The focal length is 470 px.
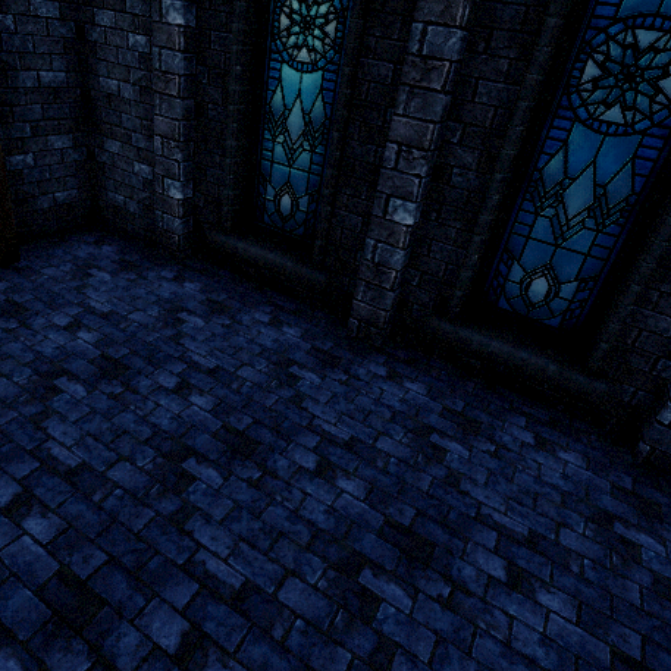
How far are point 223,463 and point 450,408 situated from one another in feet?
7.36

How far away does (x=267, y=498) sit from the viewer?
11.5 feet

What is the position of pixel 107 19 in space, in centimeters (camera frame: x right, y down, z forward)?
(-271, -376, 519)

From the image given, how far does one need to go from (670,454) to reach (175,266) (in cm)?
574

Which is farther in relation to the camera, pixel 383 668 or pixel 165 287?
pixel 165 287

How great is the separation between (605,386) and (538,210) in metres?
1.74

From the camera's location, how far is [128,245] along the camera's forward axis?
6.42 m

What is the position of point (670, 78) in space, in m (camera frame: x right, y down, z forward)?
(2.58, -1.99, 3.61)

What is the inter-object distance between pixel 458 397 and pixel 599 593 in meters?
1.94

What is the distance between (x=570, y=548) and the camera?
3.64m

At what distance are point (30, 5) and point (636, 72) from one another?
614cm

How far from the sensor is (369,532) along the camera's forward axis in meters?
3.43

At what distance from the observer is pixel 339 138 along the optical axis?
467 cm

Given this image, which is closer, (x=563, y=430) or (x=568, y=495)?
(x=568, y=495)

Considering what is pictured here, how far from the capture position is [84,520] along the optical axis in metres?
3.11

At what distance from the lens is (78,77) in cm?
566

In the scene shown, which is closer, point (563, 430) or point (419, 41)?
point (419, 41)

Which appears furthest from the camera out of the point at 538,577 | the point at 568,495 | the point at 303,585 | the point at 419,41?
the point at 568,495

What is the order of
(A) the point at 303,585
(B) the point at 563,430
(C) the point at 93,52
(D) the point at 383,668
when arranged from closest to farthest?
(D) the point at 383,668 → (A) the point at 303,585 → (B) the point at 563,430 → (C) the point at 93,52

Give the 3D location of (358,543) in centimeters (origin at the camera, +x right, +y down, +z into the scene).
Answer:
(15, 141, 335)

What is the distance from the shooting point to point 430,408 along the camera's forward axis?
15.3 ft

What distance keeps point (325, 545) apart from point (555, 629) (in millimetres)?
1496

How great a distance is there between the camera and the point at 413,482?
12.7 feet
